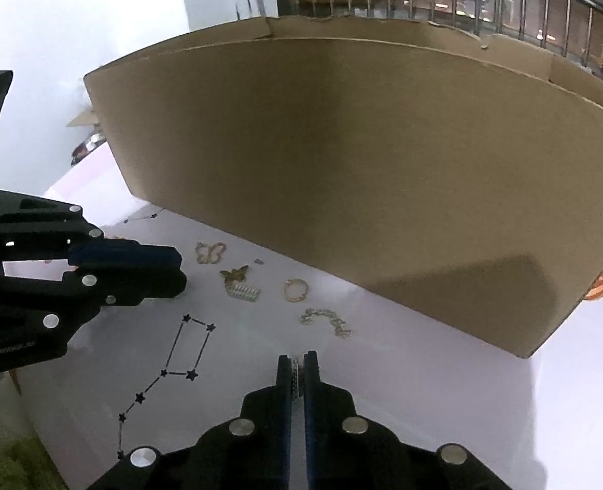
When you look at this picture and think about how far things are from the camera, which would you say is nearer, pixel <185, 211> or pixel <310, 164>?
pixel <310, 164>
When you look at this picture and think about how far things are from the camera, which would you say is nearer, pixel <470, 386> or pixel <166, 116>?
pixel <470, 386>
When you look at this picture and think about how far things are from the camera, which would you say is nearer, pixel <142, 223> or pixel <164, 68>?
pixel <164, 68>
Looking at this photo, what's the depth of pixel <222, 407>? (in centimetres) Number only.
11.6
